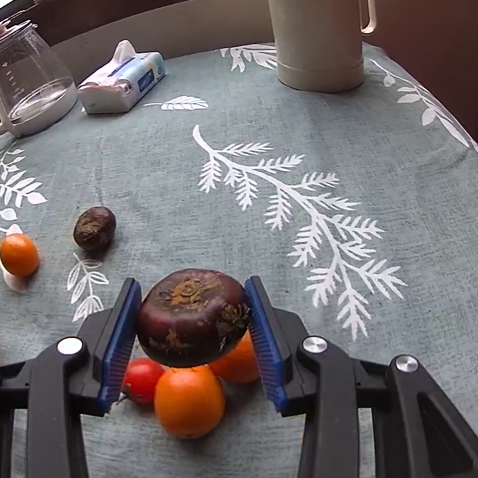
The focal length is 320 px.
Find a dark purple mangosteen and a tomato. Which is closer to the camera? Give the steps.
Dark purple mangosteen: pixel (193, 318), depth ≈ 9.5 cm
Tomato: pixel (144, 379), depth ≈ 15.1 cm
Compare the depths: 9.5 < 15.1
Closer: dark purple mangosteen
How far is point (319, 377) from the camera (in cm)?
6.2
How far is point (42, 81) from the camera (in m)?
0.48
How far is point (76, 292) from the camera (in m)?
0.23
